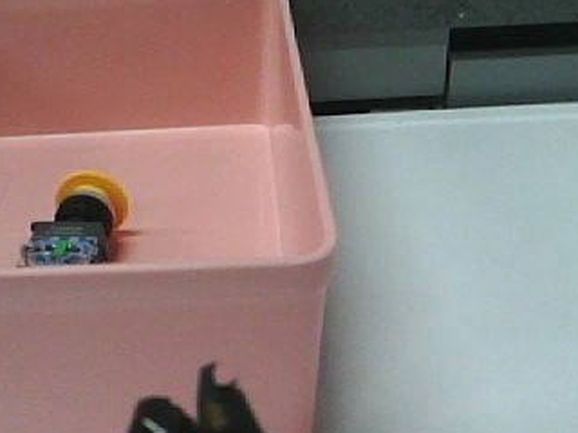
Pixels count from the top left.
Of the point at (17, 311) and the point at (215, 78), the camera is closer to the point at (17, 311).
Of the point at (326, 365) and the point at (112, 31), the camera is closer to the point at (326, 365).
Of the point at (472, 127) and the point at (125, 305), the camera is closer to the point at (125, 305).
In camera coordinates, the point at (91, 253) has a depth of 40.3 cm.
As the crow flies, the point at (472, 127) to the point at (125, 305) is 35.5 cm.
